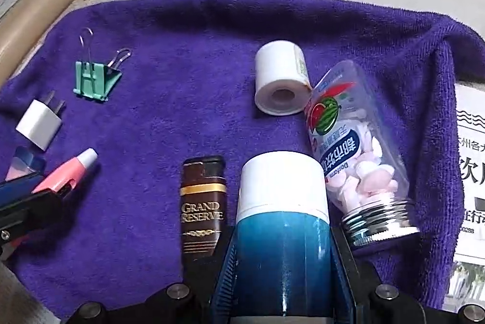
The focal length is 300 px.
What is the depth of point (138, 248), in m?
0.137
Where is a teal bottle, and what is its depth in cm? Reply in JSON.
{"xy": [283, 254], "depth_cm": 9.2}
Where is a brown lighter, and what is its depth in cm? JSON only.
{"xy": [202, 212], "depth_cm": 13.2}
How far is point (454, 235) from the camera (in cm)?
9.4
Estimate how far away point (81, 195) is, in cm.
15.4
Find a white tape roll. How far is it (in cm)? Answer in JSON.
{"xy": [279, 78], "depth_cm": 14.1}
